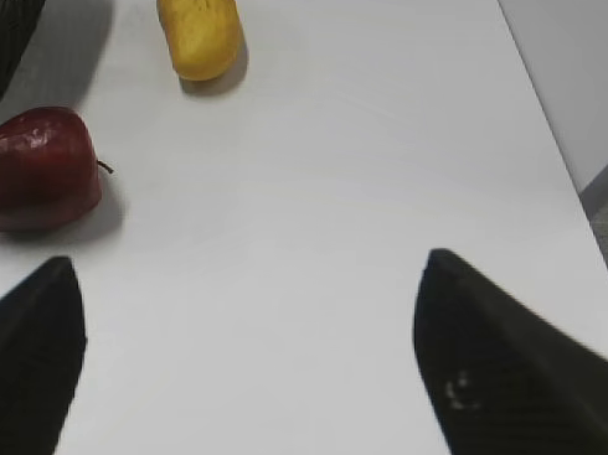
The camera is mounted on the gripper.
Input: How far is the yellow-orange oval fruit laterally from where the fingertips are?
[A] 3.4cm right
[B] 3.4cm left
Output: B
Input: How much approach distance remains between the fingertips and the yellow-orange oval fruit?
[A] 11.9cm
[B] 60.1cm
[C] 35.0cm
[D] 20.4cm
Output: C
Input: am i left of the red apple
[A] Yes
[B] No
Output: B
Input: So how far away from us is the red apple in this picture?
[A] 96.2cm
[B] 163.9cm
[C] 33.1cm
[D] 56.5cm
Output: C
